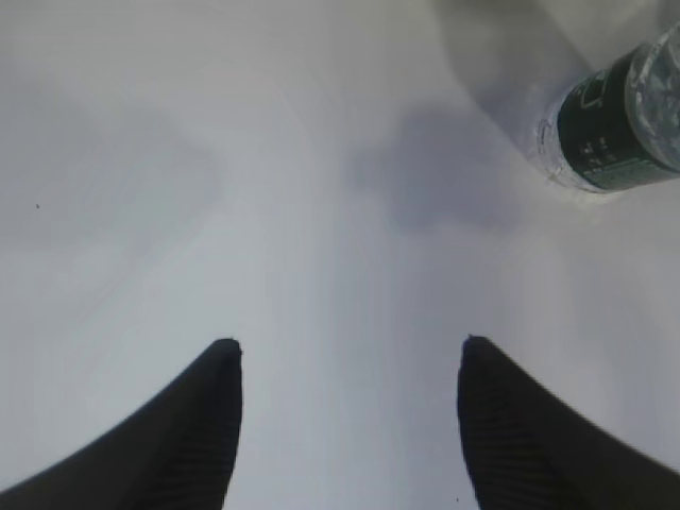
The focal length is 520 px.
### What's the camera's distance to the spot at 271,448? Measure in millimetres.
around 268 millimetres

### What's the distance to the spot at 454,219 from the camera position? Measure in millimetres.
around 278 millimetres

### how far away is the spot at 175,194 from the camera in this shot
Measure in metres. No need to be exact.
around 0.27 metres

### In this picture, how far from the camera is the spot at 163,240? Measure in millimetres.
around 265 millimetres

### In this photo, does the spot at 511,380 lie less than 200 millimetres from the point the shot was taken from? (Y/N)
Y

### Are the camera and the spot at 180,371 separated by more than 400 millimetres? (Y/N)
N

